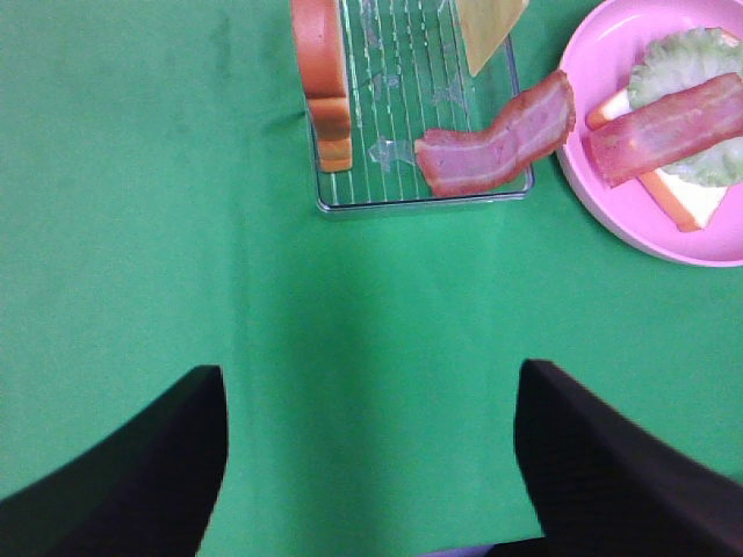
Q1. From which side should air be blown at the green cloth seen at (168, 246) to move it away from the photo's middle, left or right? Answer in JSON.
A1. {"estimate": "right"}

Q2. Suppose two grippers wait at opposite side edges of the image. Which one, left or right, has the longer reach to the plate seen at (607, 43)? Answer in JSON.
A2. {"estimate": "left"}

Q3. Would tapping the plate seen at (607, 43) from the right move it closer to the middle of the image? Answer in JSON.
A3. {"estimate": "yes"}

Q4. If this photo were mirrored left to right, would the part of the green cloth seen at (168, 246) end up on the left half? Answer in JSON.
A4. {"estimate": "no"}

